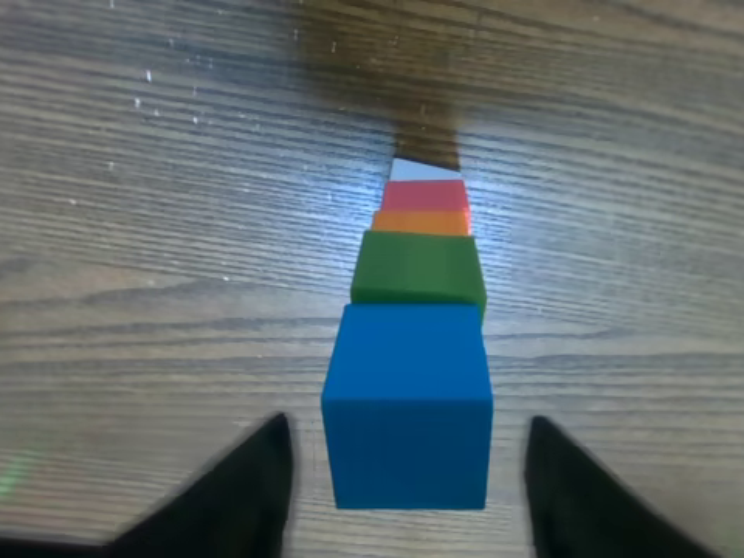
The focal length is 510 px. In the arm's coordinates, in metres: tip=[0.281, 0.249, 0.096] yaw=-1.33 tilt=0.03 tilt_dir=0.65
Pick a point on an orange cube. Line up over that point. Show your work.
Orange cube: at (445, 223)
Where the gripper would land: (411, 440)
Error right in the picture: about 0.006 m
Error up in the picture: about 0.029 m
Picture right, in the arm's axes = (cos(yaw), sin(yaw)) = (cos(-1.33), sin(-1.33)) = (0.238, -0.971)
Picture up, in the arm's axes = (-sin(yaw), cos(yaw)) = (0.971, 0.238)
Move = error right * picture right + error up * picture up = 0.006 * (0.238, -0.971) + 0.029 * (0.971, 0.238) = (0.030, 0.001) m
Target = tip + move = (0.281, 0.249) + (0.030, 0.001) = (0.311, 0.250) m
Distance to move = sqrt(0.030^2 + 0.001^2) = 0.030 m
Lined up before the move (within 0.02 m)? 0.030 >= 0.02, so no
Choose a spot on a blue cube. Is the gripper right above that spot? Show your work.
Blue cube: at (406, 389)
Where the gripper would land: (411, 440)
Error right in the picture: about -0.001 m
Error up in the picture: about 0.023 m
Picture right, in the arm's axes = (cos(yaw), sin(yaw)) = (cos(-1.33), sin(-1.33)) = (0.238, -0.971)
Picture up, in the arm's axes = (-sin(yaw), cos(yaw)) = (0.971, 0.238)
Move = error right * picture right + error up * picture up = -0.001 * (0.238, -0.971) + 0.023 * (0.971, 0.238) = (0.022, 0.006) m
Target = tip + move = (0.281, 0.249) + (0.022, 0.006) = (0.303, 0.255) m
Distance to move = sqrt(0.022^2 + 0.006^2) = 0.023 m
Lined up (within 0.02 m)? 0.023 >= 0.02, so no
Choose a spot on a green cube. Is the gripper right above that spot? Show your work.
Green cube: at (417, 268)
Where the gripper would land: (411, 440)
Error right in the picture: about 0.000 m
Error up in the picture: about 0.028 m
Picture right, in the arm's axes = (cos(yaw), sin(yaw)) = (cos(-1.33), sin(-1.33)) = (0.238, -0.971)
Picture up, in the arm's axes = (-sin(yaw), cos(yaw)) = (0.971, 0.238)
Move = error right * picture right + error up * picture up = 0.000 * (0.238, -0.971) + 0.028 * (0.971, 0.238) = (0.027, 0.007) m
Target = tip + move = (0.281, 0.249) + (0.027, 0.007) = (0.308, 0.256) m
Distance to move = sqrt(0.027^2 + 0.007^2) = 0.028 m
Lined up (within 0.02 m)? 0.028 >= 0.02, so no
